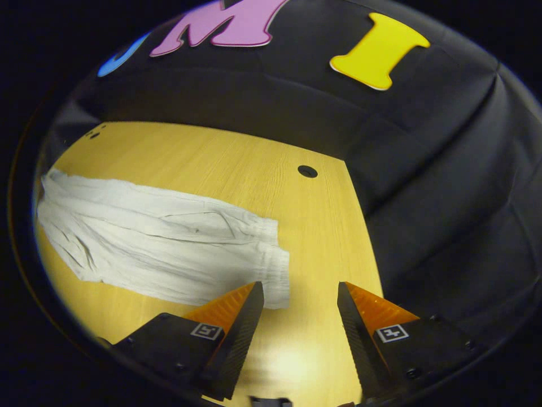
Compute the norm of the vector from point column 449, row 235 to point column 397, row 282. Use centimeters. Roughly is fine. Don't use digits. Twenty-eight centimetres
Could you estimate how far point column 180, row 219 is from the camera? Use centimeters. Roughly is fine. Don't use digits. Twenty-seven centimetres
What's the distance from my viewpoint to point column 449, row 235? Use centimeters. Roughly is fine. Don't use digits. Thirty-four centimetres
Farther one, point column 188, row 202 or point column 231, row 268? Point column 188, row 202
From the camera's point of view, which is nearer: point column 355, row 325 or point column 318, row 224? Point column 355, row 325
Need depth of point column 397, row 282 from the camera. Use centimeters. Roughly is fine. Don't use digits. Forty-nine centimetres
